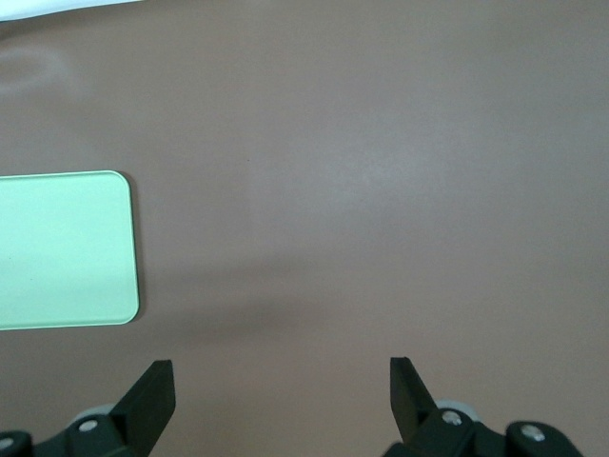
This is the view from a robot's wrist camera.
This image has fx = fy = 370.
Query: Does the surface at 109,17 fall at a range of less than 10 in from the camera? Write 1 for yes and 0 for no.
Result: 0
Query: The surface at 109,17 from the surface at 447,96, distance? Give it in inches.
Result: 23 in.
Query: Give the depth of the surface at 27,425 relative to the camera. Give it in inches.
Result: 26 in.
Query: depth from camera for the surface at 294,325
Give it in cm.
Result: 64 cm.
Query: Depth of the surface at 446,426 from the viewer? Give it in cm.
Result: 10 cm.
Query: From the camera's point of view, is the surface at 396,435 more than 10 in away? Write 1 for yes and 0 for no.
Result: 1
